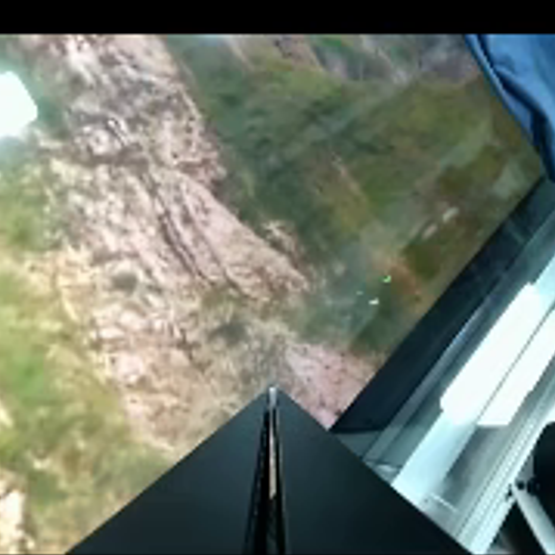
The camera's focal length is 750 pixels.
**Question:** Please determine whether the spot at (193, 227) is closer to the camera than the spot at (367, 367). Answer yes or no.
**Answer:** Yes.

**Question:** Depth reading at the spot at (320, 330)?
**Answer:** Roughly 589 mm.

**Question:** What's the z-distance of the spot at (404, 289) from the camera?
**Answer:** Roughly 663 mm.

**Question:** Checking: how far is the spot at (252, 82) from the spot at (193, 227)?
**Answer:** Roughly 138 mm.

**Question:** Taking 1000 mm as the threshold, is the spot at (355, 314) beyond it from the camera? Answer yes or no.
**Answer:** No.

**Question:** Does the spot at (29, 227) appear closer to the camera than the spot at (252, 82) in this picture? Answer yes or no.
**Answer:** Yes.

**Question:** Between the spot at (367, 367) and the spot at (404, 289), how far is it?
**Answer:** Roughly 87 mm.

